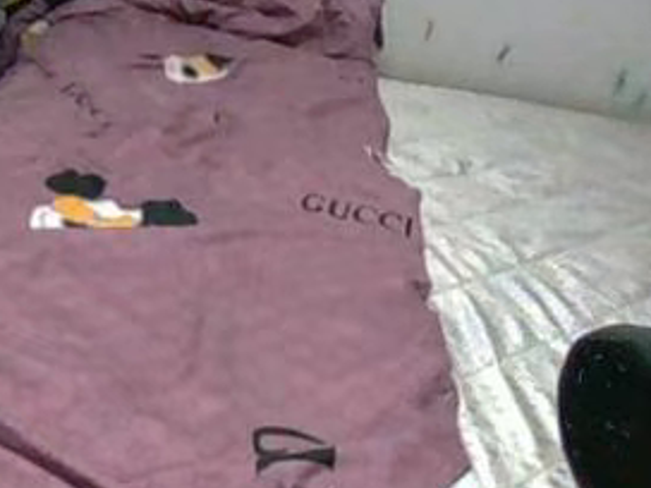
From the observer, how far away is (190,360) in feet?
1.89

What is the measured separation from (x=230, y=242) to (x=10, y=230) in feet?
0.55

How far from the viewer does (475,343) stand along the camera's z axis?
0.72m

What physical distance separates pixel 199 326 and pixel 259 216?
21.3cm

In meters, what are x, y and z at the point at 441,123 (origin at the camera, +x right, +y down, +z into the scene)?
(0.147, -0.157, 1.300)

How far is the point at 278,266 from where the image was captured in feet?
2.39

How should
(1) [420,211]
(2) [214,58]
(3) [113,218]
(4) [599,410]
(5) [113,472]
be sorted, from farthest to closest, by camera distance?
(2) [214,58], (1) [420,211], (3) [113,218], (5) [113,472], (4) [599,410]

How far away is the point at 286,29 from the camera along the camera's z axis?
1.35 metres

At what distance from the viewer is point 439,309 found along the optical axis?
2.493 ft

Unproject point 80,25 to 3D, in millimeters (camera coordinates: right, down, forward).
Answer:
(-326, -290, 1267)

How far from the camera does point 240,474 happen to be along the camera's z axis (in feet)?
1.51

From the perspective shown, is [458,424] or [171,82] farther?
[171,82]

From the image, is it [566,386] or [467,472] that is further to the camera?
[467,472]

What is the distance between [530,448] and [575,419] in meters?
0.52

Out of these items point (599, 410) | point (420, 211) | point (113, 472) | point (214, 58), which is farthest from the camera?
point (214, 58)

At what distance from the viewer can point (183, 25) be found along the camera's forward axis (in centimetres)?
132.9

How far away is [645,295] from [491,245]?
0.14m

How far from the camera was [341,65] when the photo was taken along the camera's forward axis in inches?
51.64

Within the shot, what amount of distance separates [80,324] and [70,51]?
62.6cm

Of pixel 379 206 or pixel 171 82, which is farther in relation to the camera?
pixel 171 82

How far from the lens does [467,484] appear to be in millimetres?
513

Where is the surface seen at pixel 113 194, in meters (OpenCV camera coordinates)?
(-0.178, -0.041, 0.799)

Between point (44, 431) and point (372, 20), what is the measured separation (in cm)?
99.7
